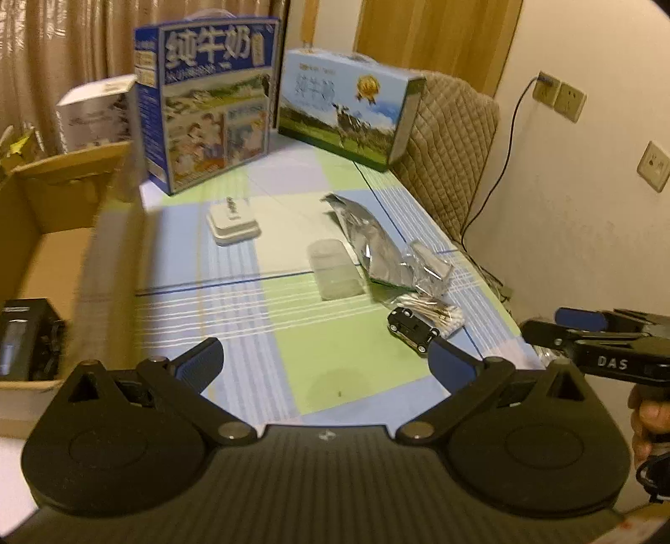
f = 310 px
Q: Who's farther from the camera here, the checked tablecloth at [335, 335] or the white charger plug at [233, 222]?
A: white charger plug
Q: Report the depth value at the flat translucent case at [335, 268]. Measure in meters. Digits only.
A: 0.400
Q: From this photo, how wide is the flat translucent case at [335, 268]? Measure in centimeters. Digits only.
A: 5.5
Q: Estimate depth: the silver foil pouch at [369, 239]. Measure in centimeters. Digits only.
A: 37.5
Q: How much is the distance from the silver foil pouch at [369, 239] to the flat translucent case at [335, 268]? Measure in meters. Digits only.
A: 0.059
